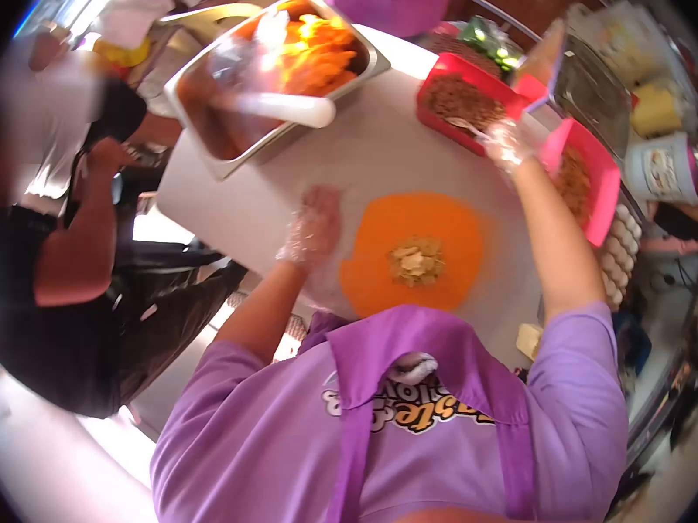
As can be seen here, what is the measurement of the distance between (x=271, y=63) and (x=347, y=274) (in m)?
0.404

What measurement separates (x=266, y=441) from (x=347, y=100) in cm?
53.9

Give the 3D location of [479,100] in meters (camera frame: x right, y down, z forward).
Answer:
(0.260, -0.326, 0.420)

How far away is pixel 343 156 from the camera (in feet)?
1.550

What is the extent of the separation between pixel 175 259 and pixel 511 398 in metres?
1.014

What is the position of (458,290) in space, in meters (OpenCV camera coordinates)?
(0.220, 0.058, 0.506)

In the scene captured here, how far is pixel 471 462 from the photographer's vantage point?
5.40 inches

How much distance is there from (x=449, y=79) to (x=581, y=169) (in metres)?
0.346

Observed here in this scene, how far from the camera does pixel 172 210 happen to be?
1.662ft

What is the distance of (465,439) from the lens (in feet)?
0.499

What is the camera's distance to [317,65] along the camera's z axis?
0.325 metres

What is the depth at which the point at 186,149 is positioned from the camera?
0.474 meters

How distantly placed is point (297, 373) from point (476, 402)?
0.525ft

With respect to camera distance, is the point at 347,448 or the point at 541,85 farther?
the point at 541,85

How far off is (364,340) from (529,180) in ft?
0.988

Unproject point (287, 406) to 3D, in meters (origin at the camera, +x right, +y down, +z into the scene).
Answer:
(-0.051, 0.119, 0.192)

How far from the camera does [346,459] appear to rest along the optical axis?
0.486 feet

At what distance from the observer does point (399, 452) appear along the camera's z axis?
0.496 feet

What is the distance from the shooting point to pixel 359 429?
0.168 meters
